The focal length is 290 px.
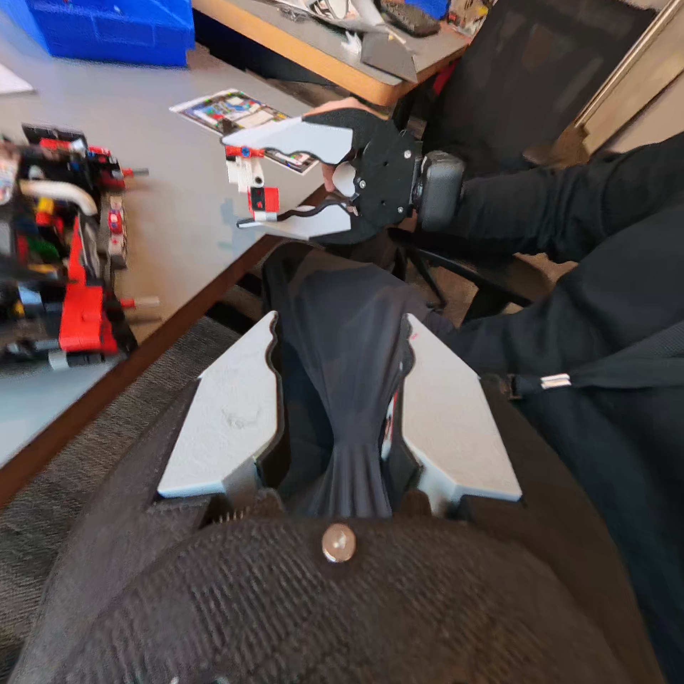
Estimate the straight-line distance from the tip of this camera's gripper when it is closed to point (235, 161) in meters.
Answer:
0.159

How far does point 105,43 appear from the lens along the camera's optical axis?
1.299ft

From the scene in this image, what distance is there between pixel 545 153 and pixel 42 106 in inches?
42.15

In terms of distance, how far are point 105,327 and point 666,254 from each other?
1.256ft

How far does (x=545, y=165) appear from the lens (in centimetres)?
76.0

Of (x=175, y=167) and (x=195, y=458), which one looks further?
(x=175, y=167)

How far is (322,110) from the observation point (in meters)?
0.234

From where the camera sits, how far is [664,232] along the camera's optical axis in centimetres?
22.3

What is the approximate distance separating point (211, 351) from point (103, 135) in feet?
2.268

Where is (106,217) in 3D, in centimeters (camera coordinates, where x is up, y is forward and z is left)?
(10.8, 24.9, 20.5)

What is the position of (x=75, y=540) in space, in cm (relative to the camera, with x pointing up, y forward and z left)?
(-3.7, 5.3, 5.0)

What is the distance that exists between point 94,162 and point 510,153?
117.4cm

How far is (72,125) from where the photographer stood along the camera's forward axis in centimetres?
31.4

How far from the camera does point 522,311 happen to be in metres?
0.307

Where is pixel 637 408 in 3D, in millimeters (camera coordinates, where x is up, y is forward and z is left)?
(-44, 190, -196)

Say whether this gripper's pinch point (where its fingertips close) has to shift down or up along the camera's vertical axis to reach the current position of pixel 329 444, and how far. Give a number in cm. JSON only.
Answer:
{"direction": "down", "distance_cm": 16.5}

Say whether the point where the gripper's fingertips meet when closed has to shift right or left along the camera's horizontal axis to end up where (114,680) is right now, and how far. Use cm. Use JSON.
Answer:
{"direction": "left", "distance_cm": 2.9}

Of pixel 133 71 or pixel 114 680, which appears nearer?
pixel 114 680

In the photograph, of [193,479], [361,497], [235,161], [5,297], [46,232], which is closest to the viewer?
[193,479]

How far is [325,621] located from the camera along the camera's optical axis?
0.135 feet

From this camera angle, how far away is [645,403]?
0.188 m

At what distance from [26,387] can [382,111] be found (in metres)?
0.684

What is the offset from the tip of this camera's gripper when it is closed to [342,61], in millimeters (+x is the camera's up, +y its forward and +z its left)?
(457, 330, -1)

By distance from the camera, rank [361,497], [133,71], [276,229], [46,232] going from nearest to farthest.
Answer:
[46,232] → [276,229] → [361,497] → [133,71]

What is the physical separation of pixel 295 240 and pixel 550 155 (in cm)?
83.6

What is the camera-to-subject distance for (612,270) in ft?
0.790
